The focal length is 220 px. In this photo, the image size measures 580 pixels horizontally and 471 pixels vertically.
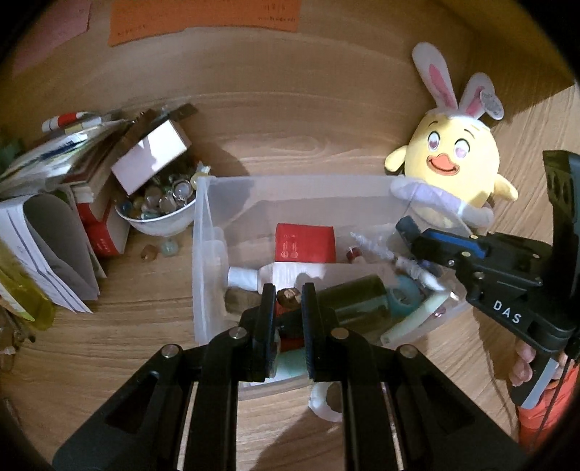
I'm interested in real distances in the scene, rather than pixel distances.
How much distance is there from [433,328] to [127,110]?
40.4 cm

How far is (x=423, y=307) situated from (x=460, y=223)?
4.14 inches

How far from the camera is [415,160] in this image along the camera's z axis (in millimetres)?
274

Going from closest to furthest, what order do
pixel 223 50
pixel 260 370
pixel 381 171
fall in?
pixel 260 370, pixel 223 50, pixel 381 171

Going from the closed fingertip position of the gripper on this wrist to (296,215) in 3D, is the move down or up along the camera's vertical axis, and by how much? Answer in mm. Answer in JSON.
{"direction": "up", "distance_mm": 54}

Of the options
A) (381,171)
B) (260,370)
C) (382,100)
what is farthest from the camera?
(381,171)

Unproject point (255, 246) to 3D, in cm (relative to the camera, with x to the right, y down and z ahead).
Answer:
(-3.6, 1.3, 22.8)

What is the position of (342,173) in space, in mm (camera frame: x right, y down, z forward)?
(82, -96, 337)

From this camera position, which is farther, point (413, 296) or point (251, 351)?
point (413, 296)

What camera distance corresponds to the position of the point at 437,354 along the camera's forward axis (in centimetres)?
16.0

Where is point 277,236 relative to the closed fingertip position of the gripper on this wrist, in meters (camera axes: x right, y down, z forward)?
(-0.011, -0.033, 0.071)

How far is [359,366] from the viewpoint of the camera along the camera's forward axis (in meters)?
0.06

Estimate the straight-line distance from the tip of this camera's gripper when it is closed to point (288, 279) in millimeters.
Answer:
47

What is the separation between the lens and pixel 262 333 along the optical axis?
79mm

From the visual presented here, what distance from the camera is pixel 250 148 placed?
0.870ft

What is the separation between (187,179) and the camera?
0.20m

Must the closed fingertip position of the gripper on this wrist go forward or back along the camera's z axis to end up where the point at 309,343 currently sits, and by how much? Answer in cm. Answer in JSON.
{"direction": "back", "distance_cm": 5.6}

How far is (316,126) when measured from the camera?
0.27 metres

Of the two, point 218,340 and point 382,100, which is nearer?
point 218,340

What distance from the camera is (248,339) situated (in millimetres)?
75

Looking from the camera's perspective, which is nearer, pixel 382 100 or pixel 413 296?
pixel 413 296

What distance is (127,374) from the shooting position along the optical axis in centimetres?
11.8

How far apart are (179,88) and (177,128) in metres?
0.06

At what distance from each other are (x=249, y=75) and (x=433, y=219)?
0.28 meters

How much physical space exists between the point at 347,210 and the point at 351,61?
19.4cm

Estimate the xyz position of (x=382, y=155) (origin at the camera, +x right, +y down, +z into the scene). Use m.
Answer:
(0.157, -0.132, 0.336)

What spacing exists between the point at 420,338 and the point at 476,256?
0.10 metres
